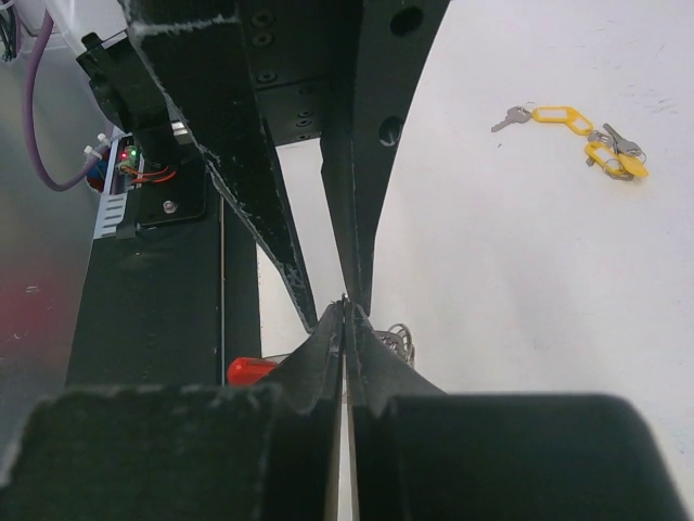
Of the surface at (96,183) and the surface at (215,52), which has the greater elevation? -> the surface at (215,52)
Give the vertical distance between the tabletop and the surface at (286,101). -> 0.25 m
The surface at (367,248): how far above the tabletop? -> 0.21 m
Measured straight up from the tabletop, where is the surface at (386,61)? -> 0.27 m
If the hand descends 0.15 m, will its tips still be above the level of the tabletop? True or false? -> true
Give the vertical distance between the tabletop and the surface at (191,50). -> 0.29 m
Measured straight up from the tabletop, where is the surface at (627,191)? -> 0.00 m
